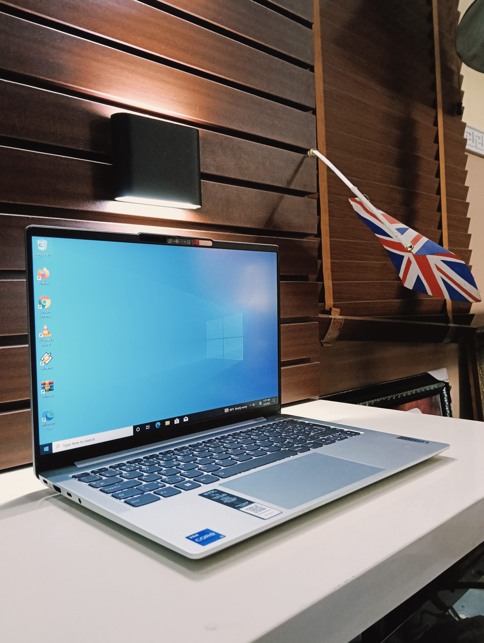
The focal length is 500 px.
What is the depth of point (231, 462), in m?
0.487
